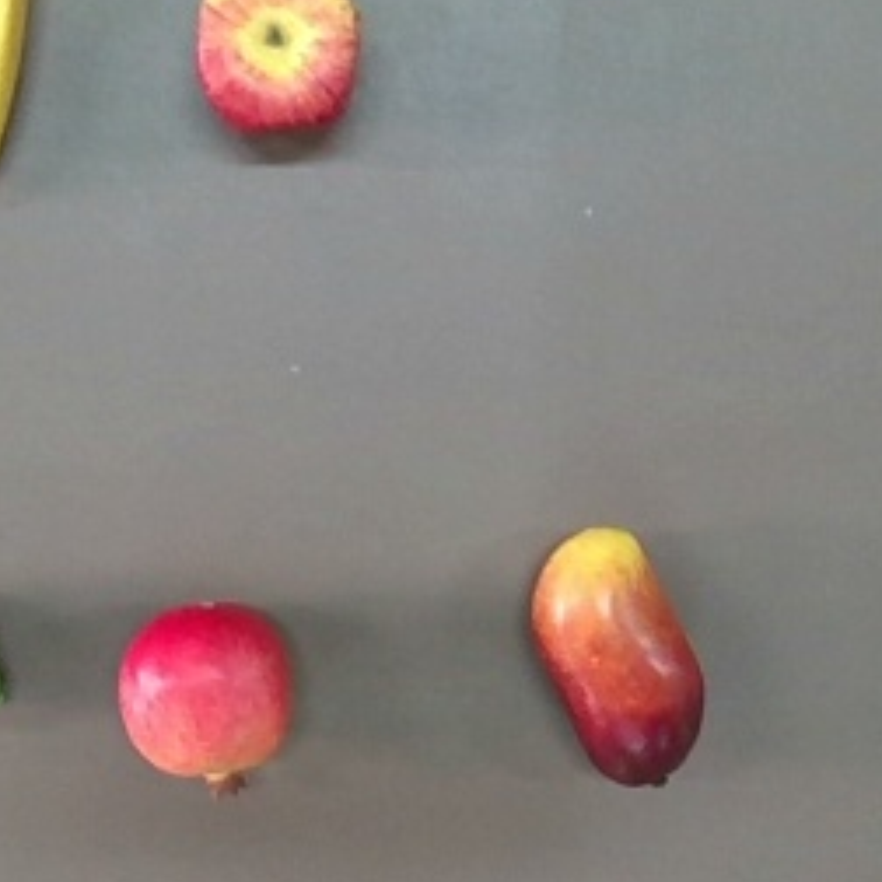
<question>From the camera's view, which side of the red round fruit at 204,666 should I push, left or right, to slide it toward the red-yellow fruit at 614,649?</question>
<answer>left</answer>
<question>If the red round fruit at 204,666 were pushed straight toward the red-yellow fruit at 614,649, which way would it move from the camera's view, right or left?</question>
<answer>right</answer>
